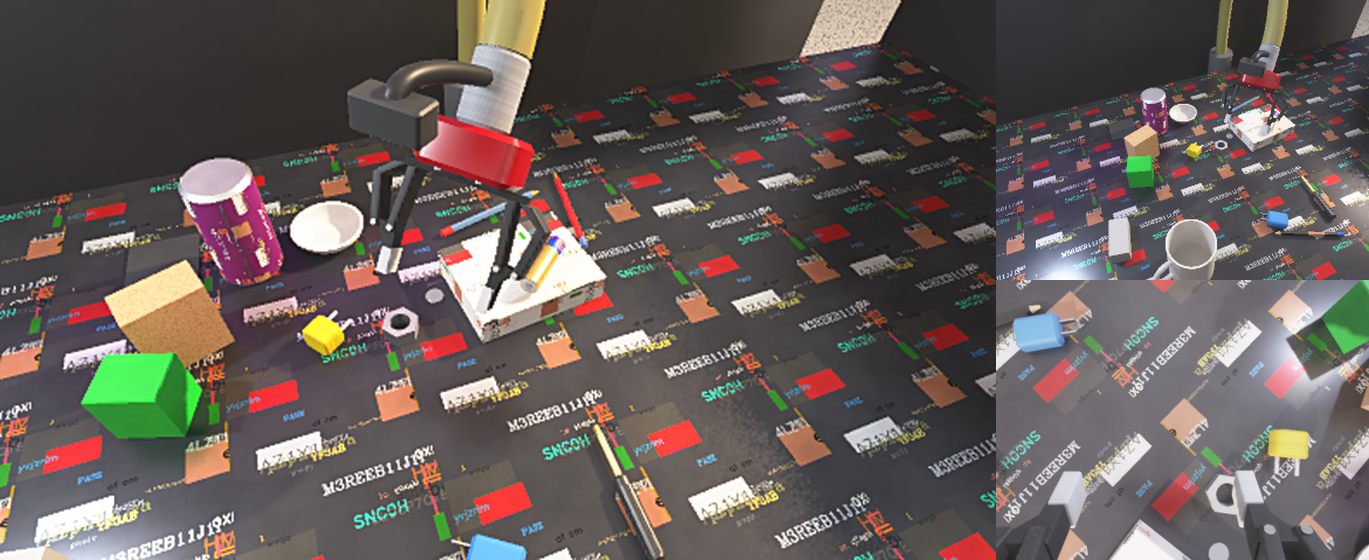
Q: How far does the charger at <1288, 446> lie from the point of view of this shot? Measure in cm.
A: It's about 24.3 centimetres away.
Q: Report the depth value at the coin at <1218, 553>. Measure in cm.
A: It's about 25.3 centimetres away.
Q: Work out how far the nut at <1211, 494> is from the camera's viewpoint. Measure in cm.
A: I'd say 24.4 centimetres.
Q: From the camera, how far is the plug at <1041, 331>? Measure in cm.
A: Somewhere near 25.5 centimetres.
Q: How far away does the block at <1355, 315> sit from the point where this was shot? Measure in cm.
A: That's 24.9 centimetres.
